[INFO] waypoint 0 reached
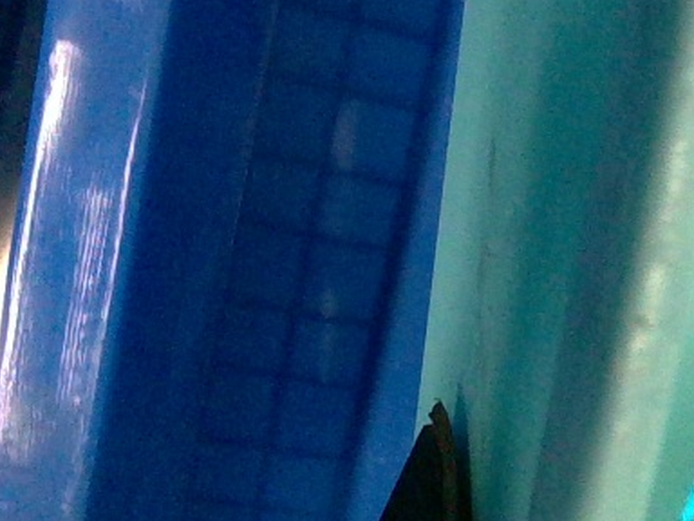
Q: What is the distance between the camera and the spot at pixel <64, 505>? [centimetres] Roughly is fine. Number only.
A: 15
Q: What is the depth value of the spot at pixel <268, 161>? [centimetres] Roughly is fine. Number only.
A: 32
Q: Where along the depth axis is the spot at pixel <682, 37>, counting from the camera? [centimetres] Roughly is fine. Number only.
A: 5
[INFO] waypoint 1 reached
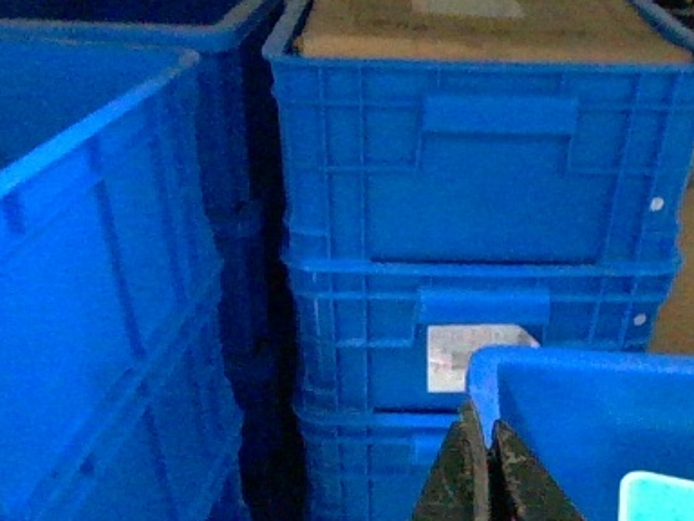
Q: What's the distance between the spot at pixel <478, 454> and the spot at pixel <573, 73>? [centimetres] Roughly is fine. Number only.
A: 44
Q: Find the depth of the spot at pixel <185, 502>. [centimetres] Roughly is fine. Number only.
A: 54
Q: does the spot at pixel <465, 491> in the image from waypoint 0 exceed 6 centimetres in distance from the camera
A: Yes.
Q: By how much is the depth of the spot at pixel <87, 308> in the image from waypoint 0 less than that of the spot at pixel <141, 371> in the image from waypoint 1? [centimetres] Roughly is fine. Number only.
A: 30
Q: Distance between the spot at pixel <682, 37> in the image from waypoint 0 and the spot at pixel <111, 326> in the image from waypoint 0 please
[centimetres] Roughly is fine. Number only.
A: 13
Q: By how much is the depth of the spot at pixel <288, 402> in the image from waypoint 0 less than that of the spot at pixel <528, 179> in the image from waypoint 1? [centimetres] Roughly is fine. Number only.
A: 18
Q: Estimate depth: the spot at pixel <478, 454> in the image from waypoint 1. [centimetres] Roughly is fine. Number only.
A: 9
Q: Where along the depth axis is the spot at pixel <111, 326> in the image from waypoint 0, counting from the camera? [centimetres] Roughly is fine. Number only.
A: 15
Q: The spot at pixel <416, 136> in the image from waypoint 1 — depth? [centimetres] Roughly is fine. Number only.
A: 51
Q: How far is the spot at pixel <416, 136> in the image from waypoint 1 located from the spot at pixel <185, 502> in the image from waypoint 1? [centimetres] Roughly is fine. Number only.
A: 31
